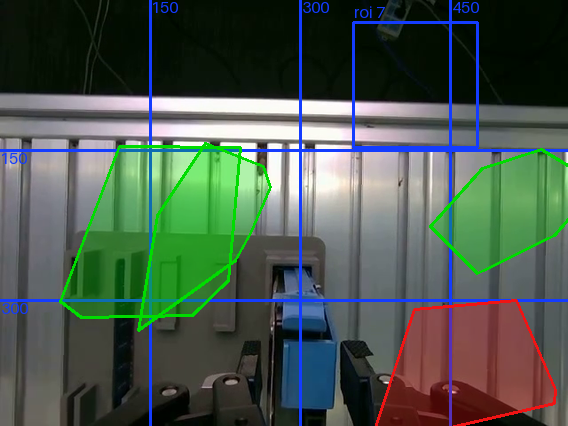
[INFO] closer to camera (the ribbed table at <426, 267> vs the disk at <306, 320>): the disk
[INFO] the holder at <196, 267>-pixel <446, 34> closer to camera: the holder at <196, 267>
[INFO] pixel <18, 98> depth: 29 cm
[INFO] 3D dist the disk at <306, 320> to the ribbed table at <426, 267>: 20 cm
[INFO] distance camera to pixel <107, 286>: 28 cm
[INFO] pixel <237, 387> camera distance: 10 cm
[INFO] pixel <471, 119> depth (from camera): 29 cm
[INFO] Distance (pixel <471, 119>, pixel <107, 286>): 33 cm
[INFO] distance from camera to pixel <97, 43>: 112 cm
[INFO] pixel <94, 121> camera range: 30 cm
